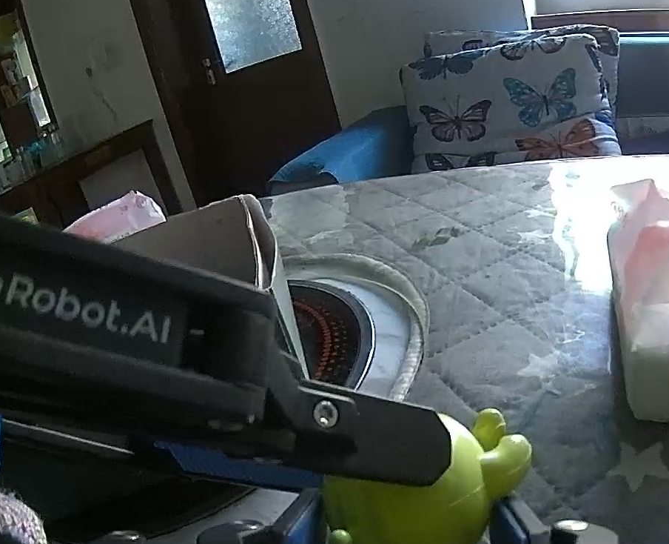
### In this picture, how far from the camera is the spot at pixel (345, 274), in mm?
Approximately 378 mm.

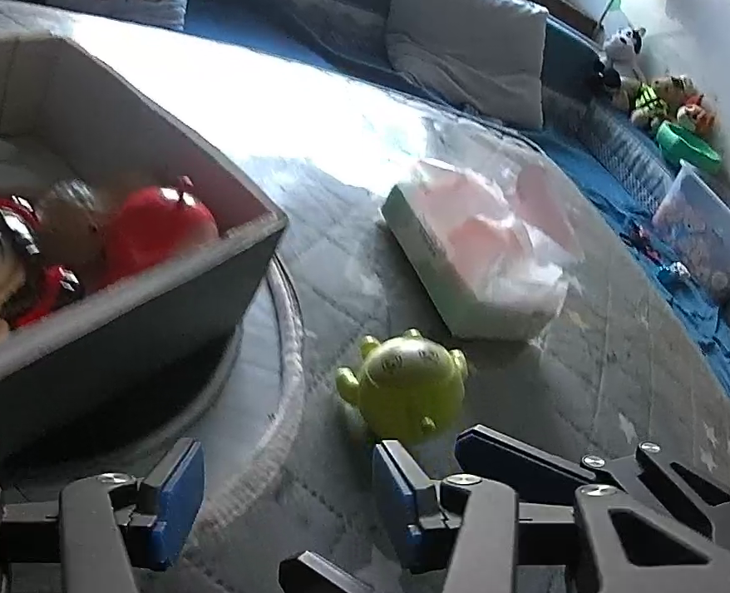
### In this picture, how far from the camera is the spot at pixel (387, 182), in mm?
Approximately 493 mm.

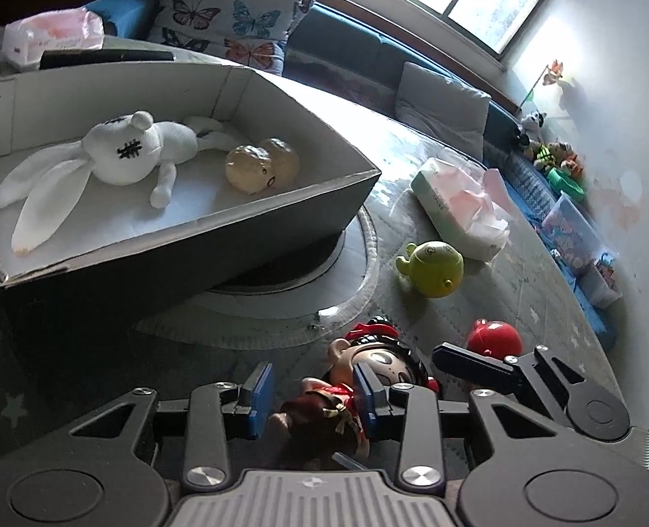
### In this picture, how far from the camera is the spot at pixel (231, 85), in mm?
Approximately 342 mm.

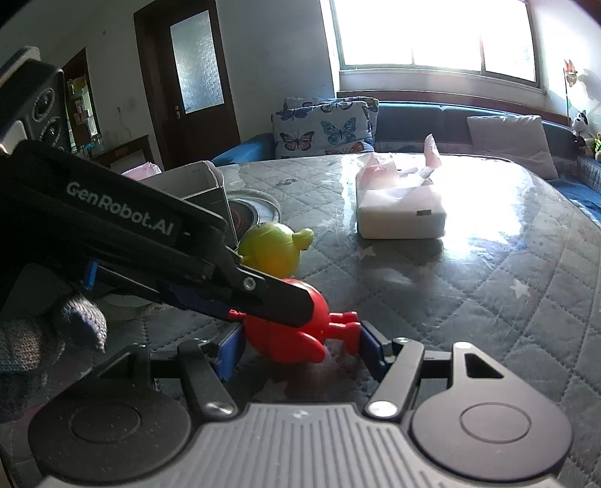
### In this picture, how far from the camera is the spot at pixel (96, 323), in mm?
Approximately 91 mm.

